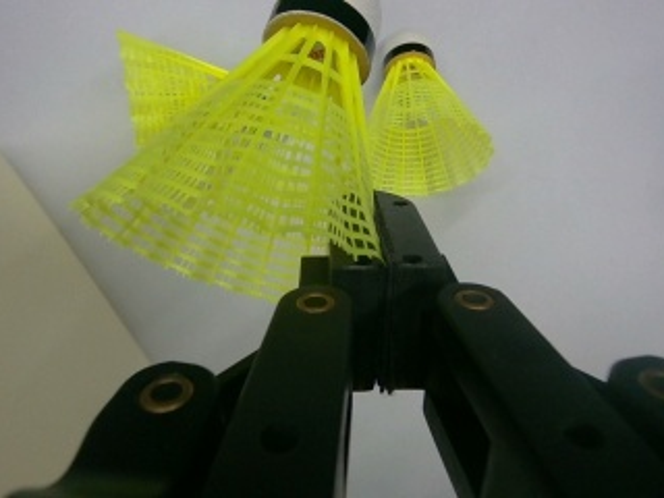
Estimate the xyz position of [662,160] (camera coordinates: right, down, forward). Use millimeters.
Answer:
(188, -50, 252)

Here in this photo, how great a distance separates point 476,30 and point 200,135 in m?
0.225

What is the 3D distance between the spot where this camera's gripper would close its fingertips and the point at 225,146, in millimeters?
37

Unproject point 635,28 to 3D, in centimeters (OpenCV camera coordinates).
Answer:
(17.9, -13.0, 26.1)

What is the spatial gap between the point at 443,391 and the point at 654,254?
0.232 meters

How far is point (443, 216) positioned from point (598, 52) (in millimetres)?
137

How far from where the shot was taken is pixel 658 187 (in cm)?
25.0

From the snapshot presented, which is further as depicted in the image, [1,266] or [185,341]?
[185,341]

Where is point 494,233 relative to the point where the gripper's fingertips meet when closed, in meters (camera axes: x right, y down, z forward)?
(0.082, -0.004, 0.134)

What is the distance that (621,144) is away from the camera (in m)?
0.252

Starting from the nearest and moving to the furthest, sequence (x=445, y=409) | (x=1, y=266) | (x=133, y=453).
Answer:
(x=133, y=453) < (x=445, y=409) < (x=1, y=266)

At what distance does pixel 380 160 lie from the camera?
233 millimetres

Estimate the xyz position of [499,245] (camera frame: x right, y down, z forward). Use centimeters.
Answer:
(9.0, -0.2, 24.1)

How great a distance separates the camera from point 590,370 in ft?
0.775

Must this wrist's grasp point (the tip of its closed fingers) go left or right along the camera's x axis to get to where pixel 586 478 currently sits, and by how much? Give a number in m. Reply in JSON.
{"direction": "right", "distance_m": 0.020}

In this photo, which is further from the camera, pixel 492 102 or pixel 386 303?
pixel 492 102

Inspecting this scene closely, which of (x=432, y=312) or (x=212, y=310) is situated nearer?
(x=432, y=312)

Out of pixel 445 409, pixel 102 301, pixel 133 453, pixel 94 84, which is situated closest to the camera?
pixel 133 453

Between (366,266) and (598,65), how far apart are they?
250mm

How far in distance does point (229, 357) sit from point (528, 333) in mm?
183

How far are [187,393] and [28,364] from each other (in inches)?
4.11

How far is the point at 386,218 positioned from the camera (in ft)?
0.337

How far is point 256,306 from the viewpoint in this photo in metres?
0.231

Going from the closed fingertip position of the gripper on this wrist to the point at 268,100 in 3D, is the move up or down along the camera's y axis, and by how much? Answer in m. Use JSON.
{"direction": "up", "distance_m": 0.024}

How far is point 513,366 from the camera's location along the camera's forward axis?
0.202ft

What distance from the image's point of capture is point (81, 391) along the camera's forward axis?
0.501 ft

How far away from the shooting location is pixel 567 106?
0.829 ft
